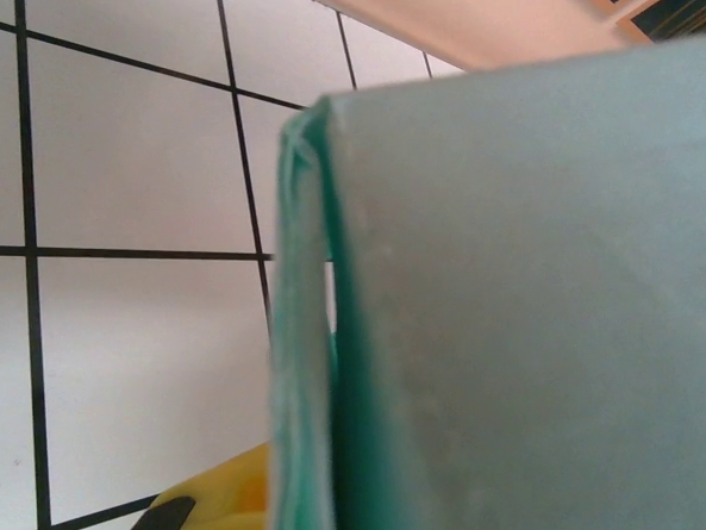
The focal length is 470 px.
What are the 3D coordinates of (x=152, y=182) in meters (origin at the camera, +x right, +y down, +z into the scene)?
(-0.093, -0.038, 0.218)

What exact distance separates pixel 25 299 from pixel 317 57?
238mm

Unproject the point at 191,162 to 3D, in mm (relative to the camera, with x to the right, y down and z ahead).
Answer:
(-81, -51, 235)

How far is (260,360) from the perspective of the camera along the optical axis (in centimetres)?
22.4

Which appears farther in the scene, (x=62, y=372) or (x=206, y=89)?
(x=206, y=89)

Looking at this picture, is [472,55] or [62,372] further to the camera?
[472,55]

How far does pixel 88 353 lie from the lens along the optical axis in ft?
0.587

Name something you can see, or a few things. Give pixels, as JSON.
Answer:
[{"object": "box", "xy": [530, 332]}]

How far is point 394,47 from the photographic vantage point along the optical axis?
1.290 ft

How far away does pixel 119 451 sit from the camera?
174 mm

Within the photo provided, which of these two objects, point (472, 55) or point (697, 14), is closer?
point (472, 55)

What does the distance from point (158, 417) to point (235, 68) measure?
19.6 cm

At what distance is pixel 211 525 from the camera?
0.188 feet

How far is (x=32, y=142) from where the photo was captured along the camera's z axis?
0.190 m

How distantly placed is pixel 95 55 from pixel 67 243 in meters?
0.096

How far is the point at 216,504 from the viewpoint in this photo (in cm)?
6.2

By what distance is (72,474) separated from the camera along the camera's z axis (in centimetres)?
16.3

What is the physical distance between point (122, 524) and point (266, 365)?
8.6cm
